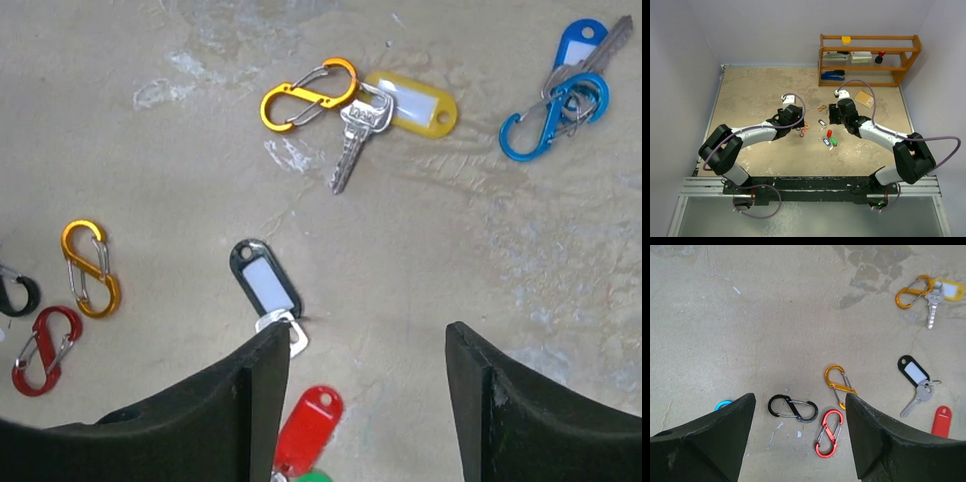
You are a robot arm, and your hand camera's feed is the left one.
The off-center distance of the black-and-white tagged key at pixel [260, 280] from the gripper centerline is 5.3 centimeters to the left.
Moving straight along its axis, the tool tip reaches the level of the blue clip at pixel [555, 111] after 10.8 centimeters.
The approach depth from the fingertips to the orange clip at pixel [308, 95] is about 12.6 centimeters.
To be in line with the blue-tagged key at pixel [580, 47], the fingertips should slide 9.9 centimeters to the right.
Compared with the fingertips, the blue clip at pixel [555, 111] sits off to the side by 8.5 centimeters to the right.
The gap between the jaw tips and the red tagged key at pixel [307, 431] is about 9.7 centimeters.
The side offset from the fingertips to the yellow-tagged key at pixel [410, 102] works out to 2.1 centimeters to the right.
